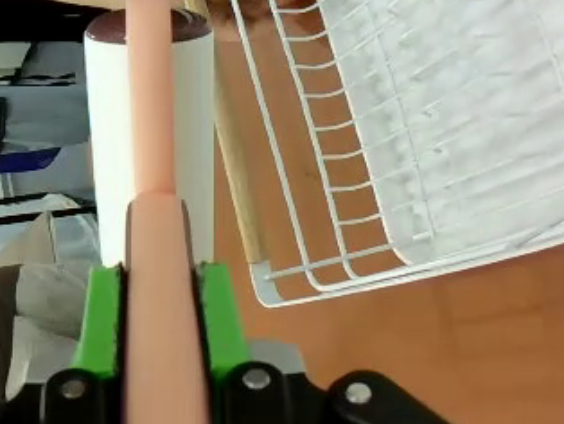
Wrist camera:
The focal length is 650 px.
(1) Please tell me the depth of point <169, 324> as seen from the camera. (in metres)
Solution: Roughly 0.149 metres from the viewpoint.
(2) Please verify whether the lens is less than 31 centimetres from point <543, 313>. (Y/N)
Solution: N
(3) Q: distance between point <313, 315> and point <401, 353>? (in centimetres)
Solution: Best guess: 11.8 centimetres.
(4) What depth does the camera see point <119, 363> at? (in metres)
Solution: 0.140 metres, roughly.
